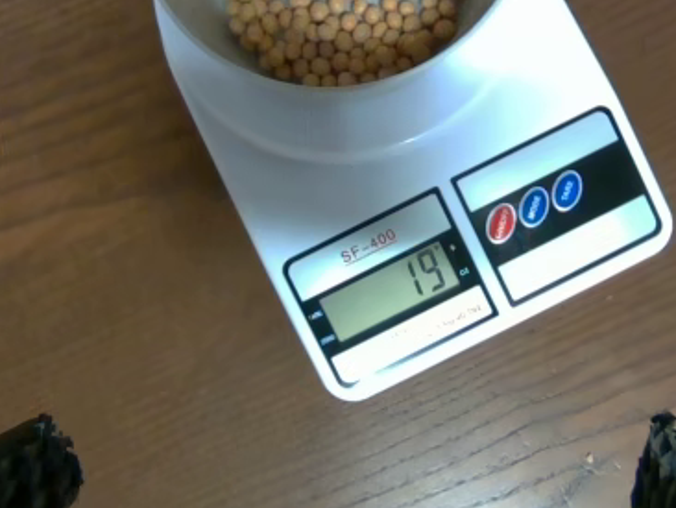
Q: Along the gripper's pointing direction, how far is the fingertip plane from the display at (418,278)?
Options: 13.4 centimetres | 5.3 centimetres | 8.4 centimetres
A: 13.4 centimetres
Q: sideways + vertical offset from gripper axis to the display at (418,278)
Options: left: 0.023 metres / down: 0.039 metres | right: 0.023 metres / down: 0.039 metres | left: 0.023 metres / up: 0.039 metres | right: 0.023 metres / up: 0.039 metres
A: right: 0.023 metres / down: 0.039 metres
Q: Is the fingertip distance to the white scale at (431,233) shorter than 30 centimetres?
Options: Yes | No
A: Yes
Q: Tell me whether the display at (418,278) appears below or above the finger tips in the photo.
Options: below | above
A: above
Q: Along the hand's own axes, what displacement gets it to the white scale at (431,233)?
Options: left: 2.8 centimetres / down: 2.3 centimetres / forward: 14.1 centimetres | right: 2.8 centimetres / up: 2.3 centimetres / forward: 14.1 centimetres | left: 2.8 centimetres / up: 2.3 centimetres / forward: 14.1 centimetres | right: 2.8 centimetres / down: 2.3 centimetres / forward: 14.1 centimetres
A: right: 2.8 centimetres / down: 2.3 centimetres / forward: 14.1 centimetres
